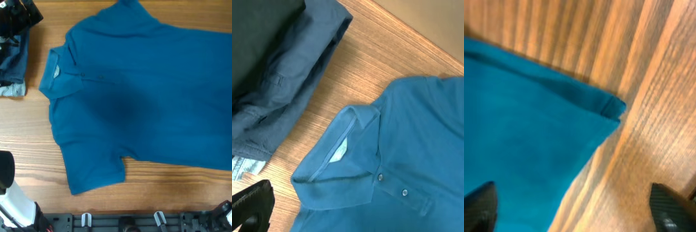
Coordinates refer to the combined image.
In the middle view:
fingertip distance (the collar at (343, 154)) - 27.5 cm
